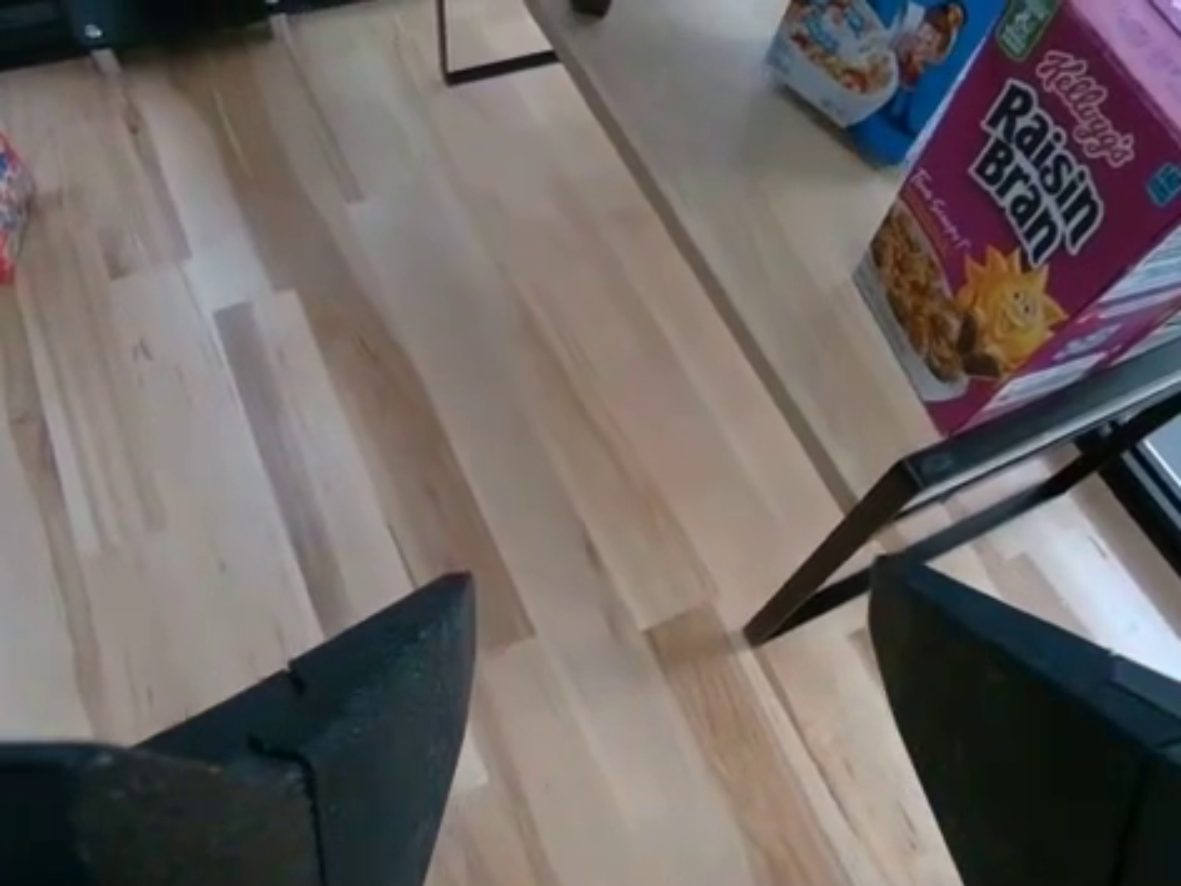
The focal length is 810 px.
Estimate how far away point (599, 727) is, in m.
0.359
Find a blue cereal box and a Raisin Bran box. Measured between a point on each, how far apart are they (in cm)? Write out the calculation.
Blue cereal box: pixel (871, 58), depth: about 29.4 cm
Raisin Bran box: pixel (1139, 136), depth: about 17.5 cm
Difference across the image: about 7.7 cm
Depth difference = 29.4 - 17.5 = 11.9 cm
Straight-line distance = sqrt(difference across the image^2 + depth difference^2) = sqrt(7.7^2 + 11.9^2) = 14.2 cm
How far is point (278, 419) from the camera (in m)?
0.409
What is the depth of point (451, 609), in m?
0.089
